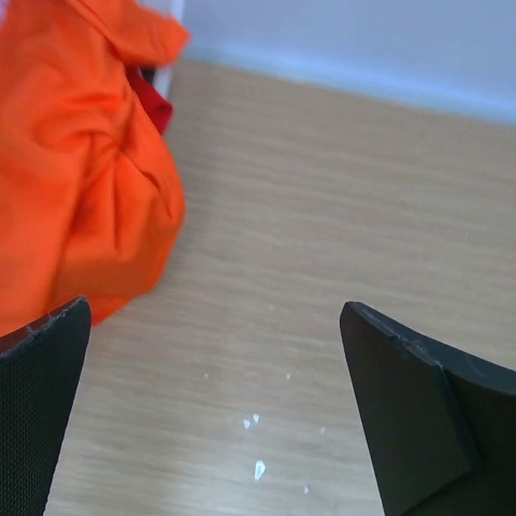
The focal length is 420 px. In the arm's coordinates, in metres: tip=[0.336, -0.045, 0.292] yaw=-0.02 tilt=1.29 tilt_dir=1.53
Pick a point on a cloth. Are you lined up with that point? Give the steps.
Cloth: pixel (32, 188)
Spot straight below the gripper: (197, 394)
Error right in the image ≈ -0.131 m
Error up in the image ≈ 0.133 m
Image right, in the arm's axes = (cos(yaw), sin(yaw)) = (cos(-0.02), sin(-0.02)) = (1.000, -0.020)
Image up, in the arm's axes = (-sin(yaw), cos(yaw)) = (0.020, 1.000)
Move = error right * image right + error up * image up = -0.131 * (1.000, -0.020) + 0.133 * (0.020, 1.000) = (-0.128, 0.136) m
Target = tip + move = (0.336, -0.045) + (-0.128, 0.136) = (0.208, 0.091) m
Distance to move = sqrt((-0.128)^2 + 0.136^2) = 0.187 m
Lined up (within 0.02 m)? 0.187 >= 0.02, so no
